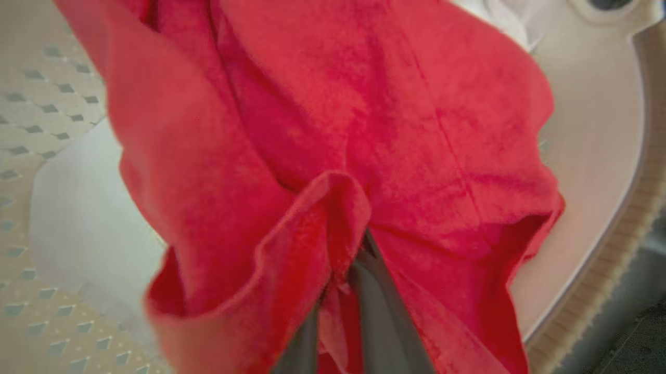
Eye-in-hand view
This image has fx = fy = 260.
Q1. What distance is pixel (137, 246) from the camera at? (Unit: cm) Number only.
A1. 15.4

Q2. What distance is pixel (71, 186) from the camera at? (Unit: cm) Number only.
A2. 14.2

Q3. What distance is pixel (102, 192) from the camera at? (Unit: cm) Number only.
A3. 14.9

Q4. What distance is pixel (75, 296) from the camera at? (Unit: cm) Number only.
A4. 13.5

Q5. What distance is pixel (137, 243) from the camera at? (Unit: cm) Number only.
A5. 15.4

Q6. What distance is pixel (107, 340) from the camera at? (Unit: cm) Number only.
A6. 13.4

